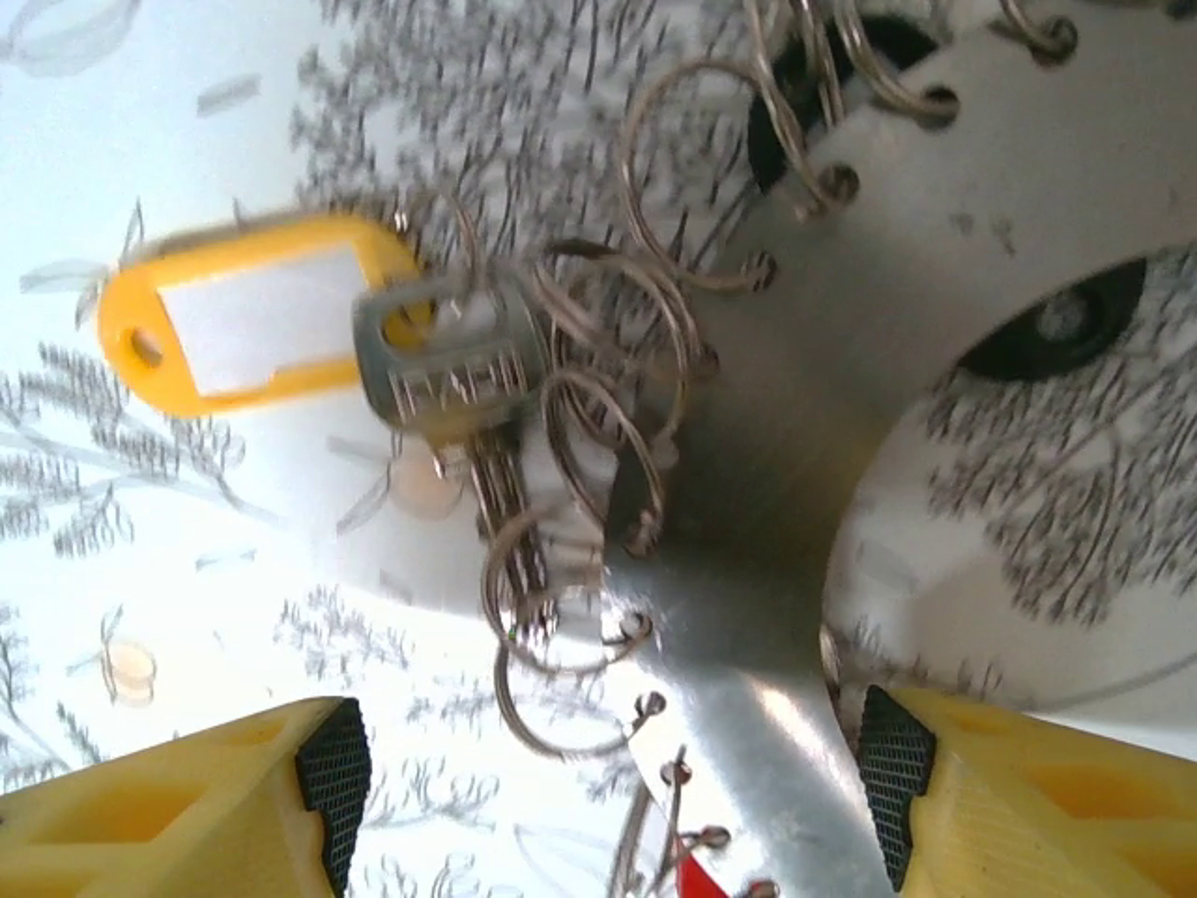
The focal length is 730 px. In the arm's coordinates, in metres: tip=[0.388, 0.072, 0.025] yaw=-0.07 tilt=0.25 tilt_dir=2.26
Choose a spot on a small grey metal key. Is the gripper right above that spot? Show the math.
Small grey metal key: pixel (449, 375)
Going straight down, the gripper lands at: (620, 698)
Gap right in the picture ≈ -0.020 m
Gap up in the picture ≈ 0.044 m
Picture right, in the arm's axes = (cos(yaw), sin(yaw)) = (cos(-0.07), sin(-0.07)) = (0.998, -0.070)
Picture up, in the arm's axes = (-sin(yaw), cos(yaw)) = (0.070, 0.998)
Move = gap right × picture right + gap up × picture up = -0.020 × (0.998, -0.070) + 0.044 × (0.070, 0.998) = (-0.017, 0.045) m
Target = tip + move = (0.388, 0.072) + (-0.017, 0.045) = (0.371, 0.117) m
Distance to move = √((-0.017)² + 0.045²) = 0.048 m
Lined up (within 0.02 m)? 0.048 ≥ 0.02, so no
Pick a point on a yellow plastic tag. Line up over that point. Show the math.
Yellow plastic tag: pixel (244, 328)
Going straight down, the gripper lands at: (620, 698)
Gap right in the picture ≈ -0.053 m
Gap up in the picture ≈ 0.049 m
Picture right, in the arm's axes = (cos(yaw), sin(yaw)) = (cos(-0.07), sin(-0.07)) = (0.998, -0.070)
Picture up, in the arm's axes = (-sin(yaw), cos(yaw)) = (0.070, 0.998)
Move = gap right × picture right + gap up × picture up = -0.053 × (0.998, -0.070) + 0.049 × (0.070, 0.998) = (-0.049, 0.053) m
Target = tip + move = (0.388, 0.072) + (-0.049, 0.053) = (0.339, 0.125) m
Distance to move = √((-0.049)² + 0.053²) = 0.072 m
Already lined up (within 0.02 m)? 0.072 ≥ 0.02, so no
